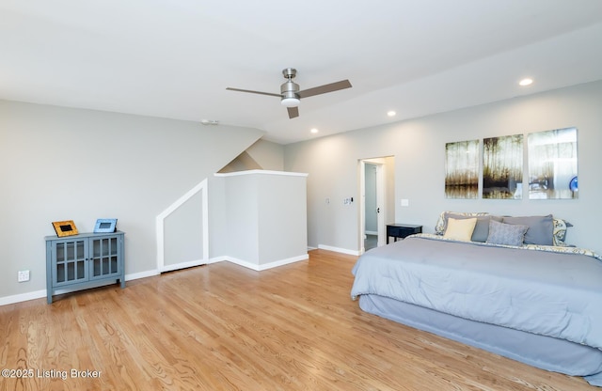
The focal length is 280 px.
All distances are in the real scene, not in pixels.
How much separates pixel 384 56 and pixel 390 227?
9.92ft

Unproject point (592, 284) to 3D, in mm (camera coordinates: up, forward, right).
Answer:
(-680, 2162, 2226)

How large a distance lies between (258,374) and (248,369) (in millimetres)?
104

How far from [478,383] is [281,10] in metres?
3.12

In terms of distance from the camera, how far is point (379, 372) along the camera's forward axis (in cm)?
218

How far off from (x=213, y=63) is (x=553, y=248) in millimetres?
4364

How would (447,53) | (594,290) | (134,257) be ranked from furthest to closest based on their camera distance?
(134,257), (447,53), (594,290)

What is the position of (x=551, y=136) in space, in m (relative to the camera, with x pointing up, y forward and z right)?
(0.80, 3.83, 3.40)

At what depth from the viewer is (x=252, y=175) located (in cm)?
506

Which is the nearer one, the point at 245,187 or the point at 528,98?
the point at 528,98

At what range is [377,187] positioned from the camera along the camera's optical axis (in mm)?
6984

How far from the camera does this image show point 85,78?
127 inches

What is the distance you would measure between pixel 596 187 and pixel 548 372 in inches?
107

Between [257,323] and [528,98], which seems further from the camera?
[528,98]

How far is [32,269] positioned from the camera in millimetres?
3867

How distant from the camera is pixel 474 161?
4.49m

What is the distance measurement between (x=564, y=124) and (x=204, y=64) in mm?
4610

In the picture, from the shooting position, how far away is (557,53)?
9.43 ft

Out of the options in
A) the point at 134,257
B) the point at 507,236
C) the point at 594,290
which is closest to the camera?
the point at 594,290

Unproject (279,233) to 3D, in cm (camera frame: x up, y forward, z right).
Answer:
(-71, 530, -40)

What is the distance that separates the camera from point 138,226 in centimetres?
471

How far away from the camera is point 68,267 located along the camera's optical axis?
3.90 m

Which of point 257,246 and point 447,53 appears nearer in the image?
point 447,53
